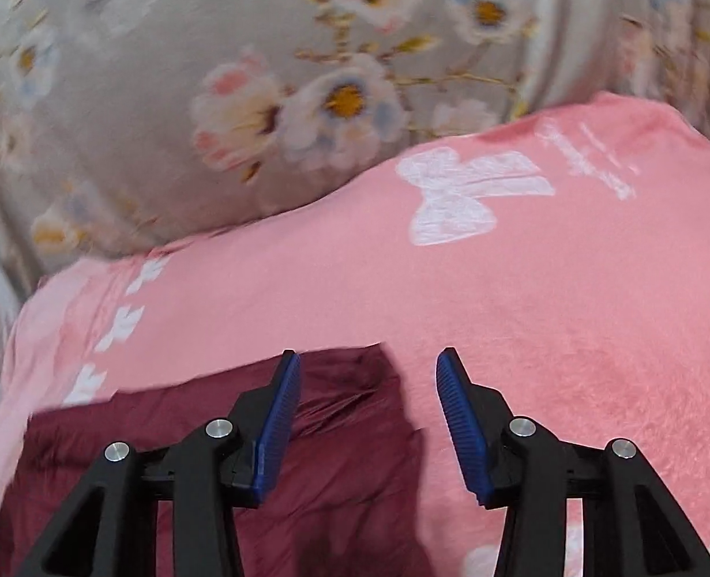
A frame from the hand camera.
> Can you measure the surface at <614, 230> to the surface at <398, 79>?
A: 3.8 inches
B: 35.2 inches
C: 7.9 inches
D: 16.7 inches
D: 16.7 inches
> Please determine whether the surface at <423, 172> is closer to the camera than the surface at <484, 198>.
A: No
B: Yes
A: No
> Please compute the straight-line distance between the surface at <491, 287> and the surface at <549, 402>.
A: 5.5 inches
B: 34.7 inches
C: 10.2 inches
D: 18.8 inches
A: 5.5 inches
